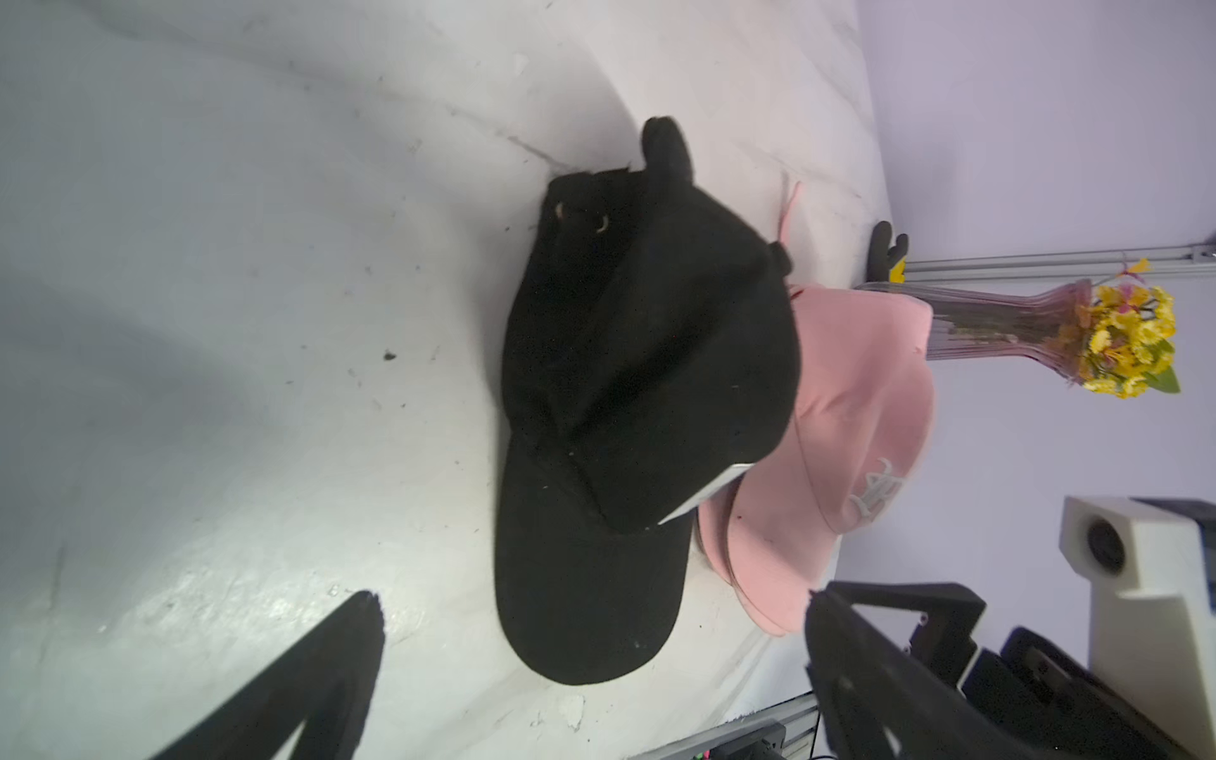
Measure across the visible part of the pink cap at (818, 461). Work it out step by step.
Physical size ≈ 24.7 cm
Edges: (750, 615), (893, 294)
Size in pixels = √((893 − 750)² + (615 − 294)²) = 351 px
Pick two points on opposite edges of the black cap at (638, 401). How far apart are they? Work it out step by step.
Physical size ≈ 11.9 cm
Edges: (502, 396), (792, 408)
Size in pixels = √((792 − 502)² + (408 − 396)²) = 290 px
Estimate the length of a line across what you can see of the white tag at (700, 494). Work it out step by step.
Physical size ≈ 4.3 cm
Edges: (660, 524), (744, 463)
Size in pixels = √((744 − 660)² + (524 − 463)²) = 104 px
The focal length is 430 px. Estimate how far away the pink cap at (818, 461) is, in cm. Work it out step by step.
Depth = focal length × physical size / size in pixels = 430 × 24.7 / 351 = 30.3 cm
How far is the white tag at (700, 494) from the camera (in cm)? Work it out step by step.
Depth = focal length × physical size / size in pixels = 430 × 4.3 / 104 = 17.8 cm
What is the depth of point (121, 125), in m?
0.101
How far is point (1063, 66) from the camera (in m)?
0.480
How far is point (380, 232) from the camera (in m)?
0.145
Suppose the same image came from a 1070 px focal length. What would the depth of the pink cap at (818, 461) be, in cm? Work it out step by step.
Depth = focal length × physical size / size in pixels = 1070 × 24.7 / 351 = 75.3 cm
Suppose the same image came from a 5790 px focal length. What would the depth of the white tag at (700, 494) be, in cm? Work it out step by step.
Depth = focal length × physical size / size in pixels = 5790 × 4.3 / 104 = 239.4 cm
